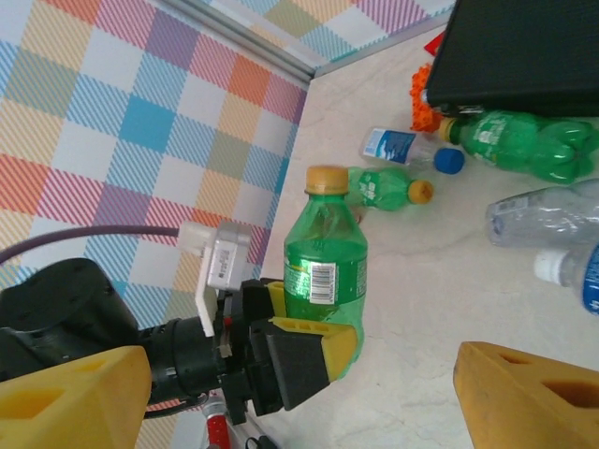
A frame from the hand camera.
gap fingertips the black case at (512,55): 411 mm
lateral move to align with the yellow cap at (325,180): 18 mm to the right
gripper approach distance the small green bottle at (325,242): 148 mm
approach-axis distance from the gripper tips to the yellow cap at (325,180): 167 mm
required lateral move for the small green bottle at (325,242): Right
the blue-capped bottle at (416,150) lateral side relative to the gripper: Right
